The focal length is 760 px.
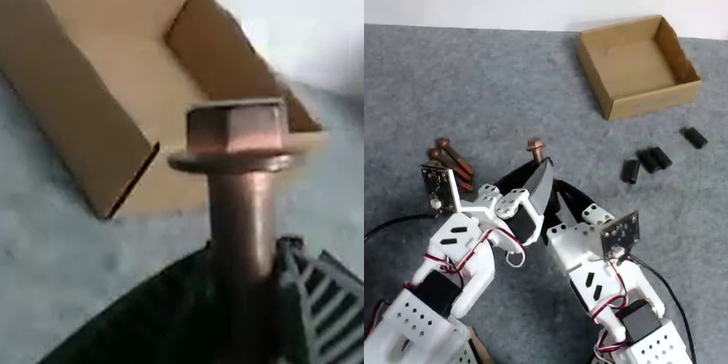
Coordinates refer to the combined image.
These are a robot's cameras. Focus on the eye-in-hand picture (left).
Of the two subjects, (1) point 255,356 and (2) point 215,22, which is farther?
(2) point 215,22

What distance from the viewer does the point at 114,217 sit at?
14.72 inches

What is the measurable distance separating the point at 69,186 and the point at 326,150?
247 millimetres

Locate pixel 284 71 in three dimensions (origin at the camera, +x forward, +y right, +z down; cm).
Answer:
(61.8, 8.4, -9.2)

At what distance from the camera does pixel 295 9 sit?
1.876 feet

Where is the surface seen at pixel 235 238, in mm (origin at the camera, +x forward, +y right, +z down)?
(113, 8, 9)

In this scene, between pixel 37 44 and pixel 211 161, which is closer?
pixel 211 161

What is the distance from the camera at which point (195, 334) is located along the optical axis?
0.113 metres

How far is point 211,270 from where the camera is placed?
4.76 inches

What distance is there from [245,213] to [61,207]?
26.4 centimetres

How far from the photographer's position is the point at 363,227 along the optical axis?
0.510m

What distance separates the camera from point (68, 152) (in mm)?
385

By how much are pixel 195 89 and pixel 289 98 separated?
70mm

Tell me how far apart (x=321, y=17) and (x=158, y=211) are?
10.53 inches

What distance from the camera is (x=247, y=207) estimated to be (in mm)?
110

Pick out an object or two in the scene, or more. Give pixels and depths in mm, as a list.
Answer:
- copper bolt [238, 171]: 107 mm

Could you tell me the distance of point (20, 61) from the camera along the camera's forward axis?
398 millimetres
